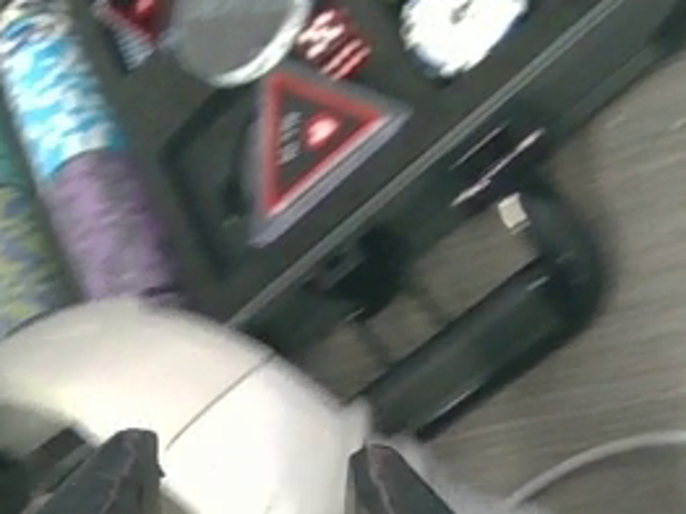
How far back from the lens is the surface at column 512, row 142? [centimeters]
Roughly 35.7 cm

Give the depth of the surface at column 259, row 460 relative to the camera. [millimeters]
Roughly 227 mm

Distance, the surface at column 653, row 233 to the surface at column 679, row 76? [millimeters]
Roughly 53 mm

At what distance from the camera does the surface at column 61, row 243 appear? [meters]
Roughly 0.454 m

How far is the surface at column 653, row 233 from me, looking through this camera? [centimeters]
Roughly 37.3 cm

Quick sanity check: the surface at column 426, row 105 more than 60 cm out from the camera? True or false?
False

